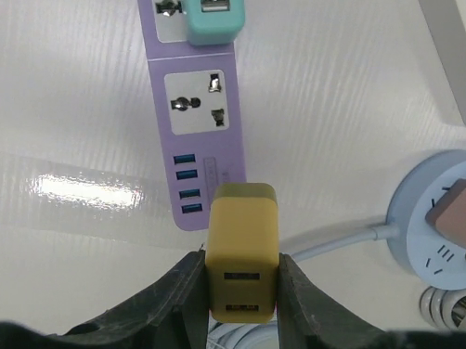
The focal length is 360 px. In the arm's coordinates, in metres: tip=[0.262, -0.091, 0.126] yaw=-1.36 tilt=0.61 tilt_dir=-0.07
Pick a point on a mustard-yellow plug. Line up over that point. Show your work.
Mustard-yellow plug: pixel (242, 225)
Going straight down, the gripper lands at: (242, 258)
Gap right in the image ≈ -0.002 m
Gap up in the image ≈ 0.019 m
Image right, in the arm's axes = (cos(yaw), sin(yaw)) = (cos(-1.36), sin(-1.36)) = (0.209, -0.978)
Image up, in the arm's axes = (-sin(yaw), cos(yaw)) = (0.978, 0.209)
Move = gap right × image right + gap up × image up = -0.002 × (0.209, -0.978) + 0.019 × (0.978, 0.209) = (0.018, 0.006) m
Goal = tip + move = (0.262, -0.091) + (0.018, 0.006) = (0.280, -0.085) m
Length of the move = √(0.018² + 0.006²) = 0.019 m
Lined up to begin with (within 0.02 m)? 0.019 < 0.02, so yes
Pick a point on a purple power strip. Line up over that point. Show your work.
Purple power strip: pixel (196, 113)
Going straight down, the gripper lands at: (242, 258)
Gap right in the image ≈ -0.014 m
Gap up in the image ≈ 0.055 m
Image right, in the arm's axes = (cos(yaw), sin(yaw)) = (cos(-1.36), sin(-1.36)) = (0.209, -0.978)
Image up, in the arm's axes = (-sin(yaw), cos(yaw)) = (0.978, 0.209)
Move = gap right × image right + gap up × image up = -0.014 × (0.209, -0.978) + 0.055 × (0.978, 0.209) = (0.051, 0.025) m
Goal = tip + move = (0.262, -0.091) + (0.051, 0.025) = (0.313, -0.066) m
Length of the move = √(0.051² + 0.025²) = 0.057 m
Lined up to begin with (within 0.02 m)? 0.057 ≥ 0.02, so no
